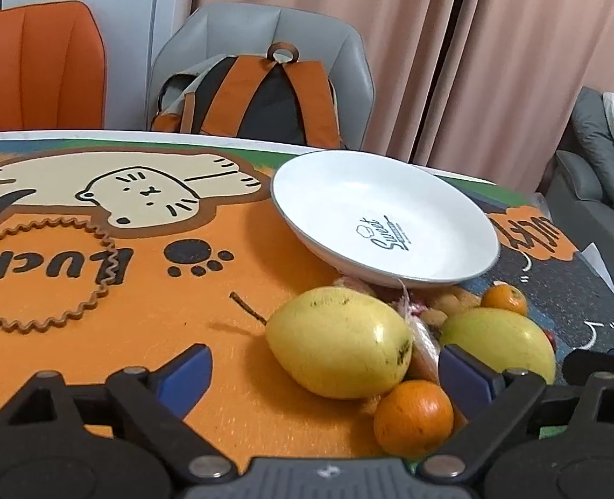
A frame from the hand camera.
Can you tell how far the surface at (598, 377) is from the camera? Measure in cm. It's 7.9 cm away.
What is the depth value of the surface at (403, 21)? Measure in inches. Roughly 52.4 in from the viewpoint.
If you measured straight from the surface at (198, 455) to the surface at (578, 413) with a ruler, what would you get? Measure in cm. About 7.8 cm.
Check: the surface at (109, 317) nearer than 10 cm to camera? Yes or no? No.
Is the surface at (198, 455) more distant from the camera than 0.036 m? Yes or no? Yes.
